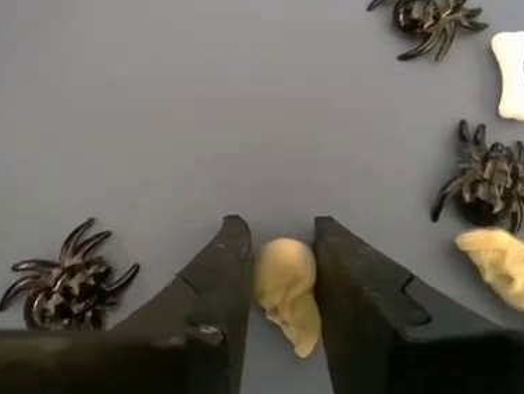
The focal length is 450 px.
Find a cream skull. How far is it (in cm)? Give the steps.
Pixel: (287, 287)
Endpoints: (281, 238), (291, 345)
Apparent size = √((291 − 281)² + (345 − 238)²) = 107 px
Real size ≈ 2.4 cm
Distance = focal length × real size / apparent size = 450 × 2.4 / 107 = 10.1 cm
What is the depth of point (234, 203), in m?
0.113
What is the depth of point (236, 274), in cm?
7.4
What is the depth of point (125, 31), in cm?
12.3
